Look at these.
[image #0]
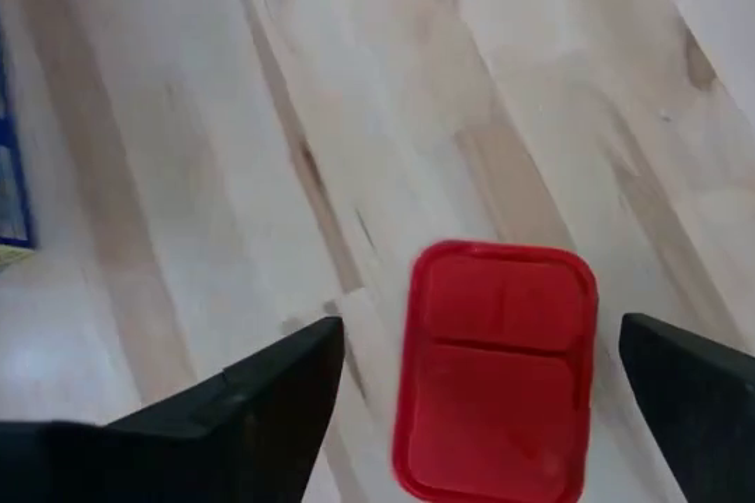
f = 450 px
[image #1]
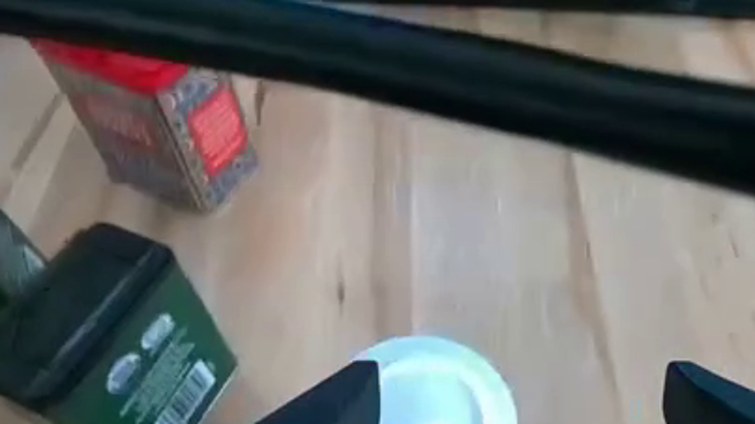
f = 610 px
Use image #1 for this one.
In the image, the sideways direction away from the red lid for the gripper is right.
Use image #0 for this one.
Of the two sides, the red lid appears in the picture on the right.
